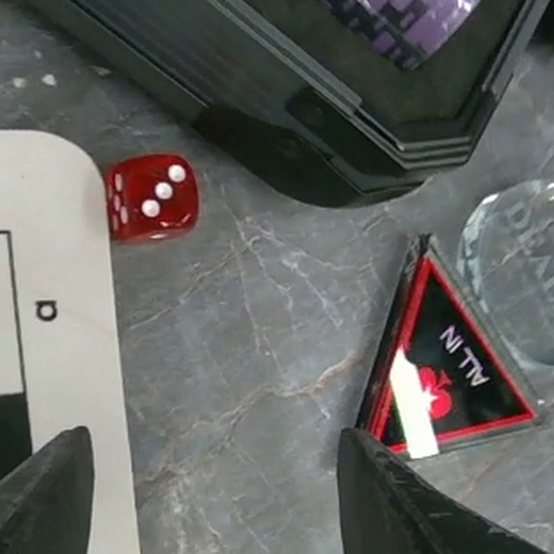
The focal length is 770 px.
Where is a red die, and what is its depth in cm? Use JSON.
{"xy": [153, 183], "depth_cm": 17.5}
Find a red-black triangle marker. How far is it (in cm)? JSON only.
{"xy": [476, 403], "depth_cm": 21.9}
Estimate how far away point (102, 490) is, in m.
0.18
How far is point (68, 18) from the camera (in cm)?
16.6
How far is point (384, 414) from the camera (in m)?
0.21
